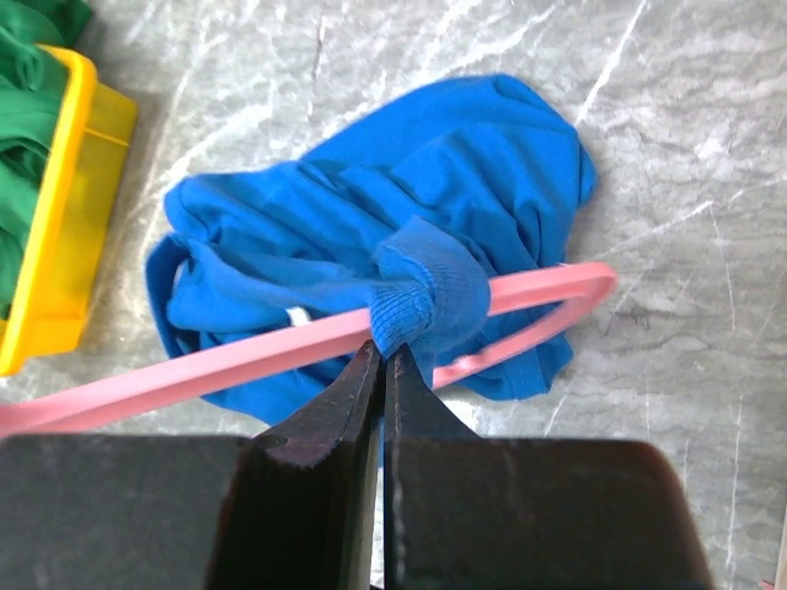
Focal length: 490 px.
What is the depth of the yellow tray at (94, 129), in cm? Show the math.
Physical size ≈ 22.7 cm
Opposite edges: (45, 354), (93, 66)
Apparent size = √((93 - 45)² + (354 - 66)²) = 292 px
Depth = focal length · physical size / apparent size = 490 · 22.7 / 292 = 38.1 cm
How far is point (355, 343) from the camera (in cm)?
14.1
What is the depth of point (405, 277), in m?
0.157
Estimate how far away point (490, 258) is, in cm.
25.7
